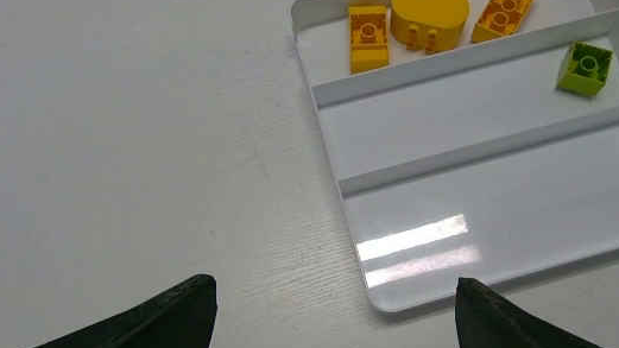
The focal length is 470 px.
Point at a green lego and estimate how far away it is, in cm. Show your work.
Location: (585, 70)
Opposite edges: (578, 94), (591, 45)
Size in the image = sqrt((591 - 578)**2 + (94 - 45)**2) = 51 px
Actual size ~ 4.0 cm
Distance = focal length * actual size / size in the image = 470 * 4.0 / 51 = 36.9 cm
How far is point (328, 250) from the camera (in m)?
0.361
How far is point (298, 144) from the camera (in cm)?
38.4
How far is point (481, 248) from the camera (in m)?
0.356
